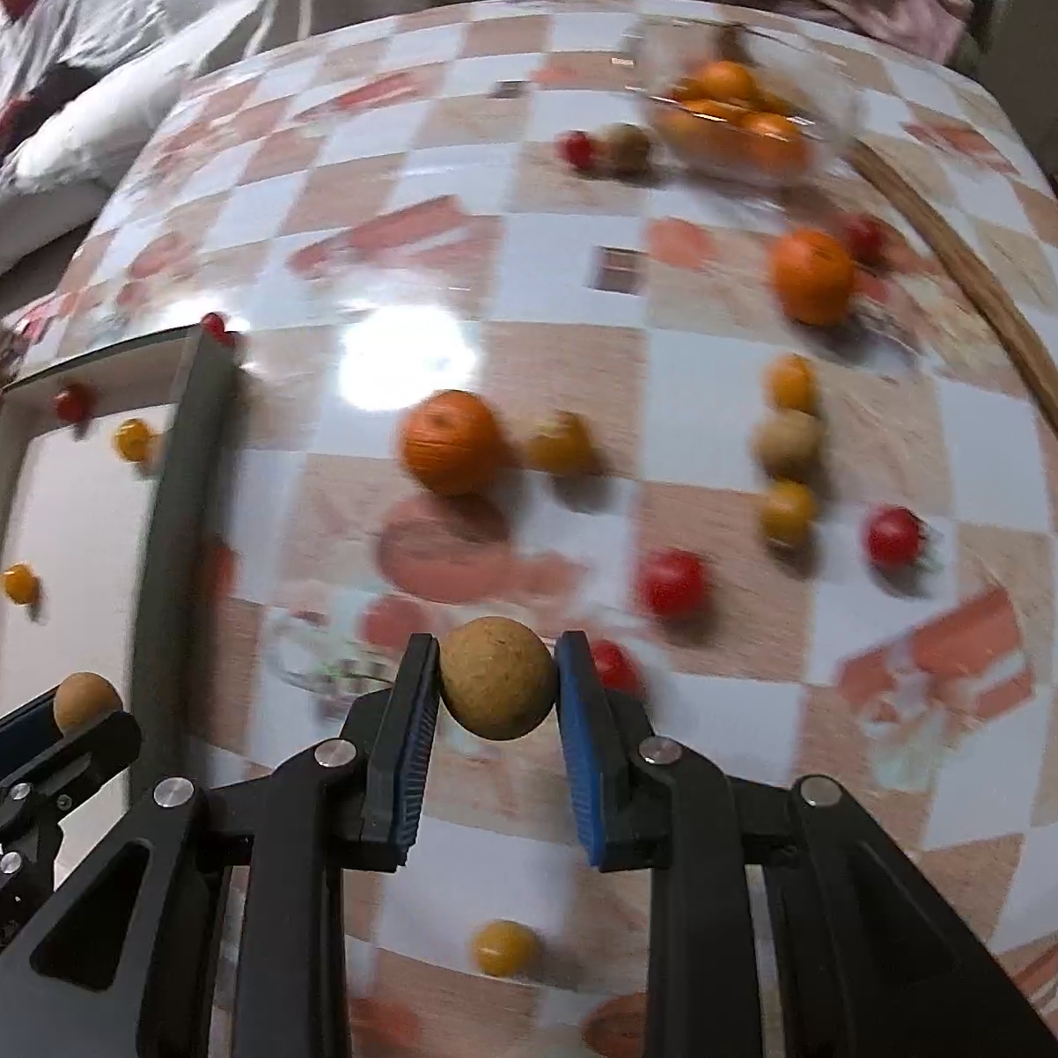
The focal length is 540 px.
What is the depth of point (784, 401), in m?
0.167
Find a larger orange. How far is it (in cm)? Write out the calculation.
Pixel: (451, 436)
Edge pixels: (416, 407), (490, 481)
Apparent size = √((490 - 416)² + (481 - 407)²) = 105 px
Physical size ≈ 3.4 cm
Depth = focal length × physical size / apparent size = 540 × 3.4 / 105 = 17.5 cm
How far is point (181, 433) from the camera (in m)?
0.197
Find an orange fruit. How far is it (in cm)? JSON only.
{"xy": [812, 268], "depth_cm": 16.1}
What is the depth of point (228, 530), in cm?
21.1
